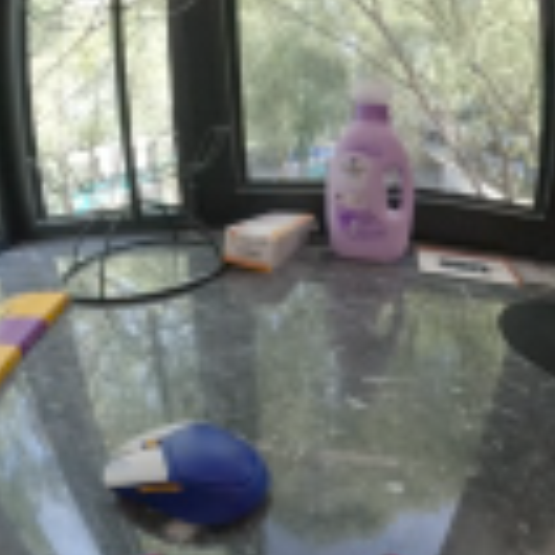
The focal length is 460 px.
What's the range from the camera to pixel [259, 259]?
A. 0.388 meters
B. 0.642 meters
B
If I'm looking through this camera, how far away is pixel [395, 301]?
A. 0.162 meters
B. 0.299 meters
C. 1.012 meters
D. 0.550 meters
D
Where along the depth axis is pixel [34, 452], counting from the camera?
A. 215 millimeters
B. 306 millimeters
B
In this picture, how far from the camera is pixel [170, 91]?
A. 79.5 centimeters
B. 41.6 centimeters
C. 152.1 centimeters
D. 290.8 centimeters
A
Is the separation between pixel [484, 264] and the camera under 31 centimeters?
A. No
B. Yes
A
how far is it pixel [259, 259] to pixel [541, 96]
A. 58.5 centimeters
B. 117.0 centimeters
A
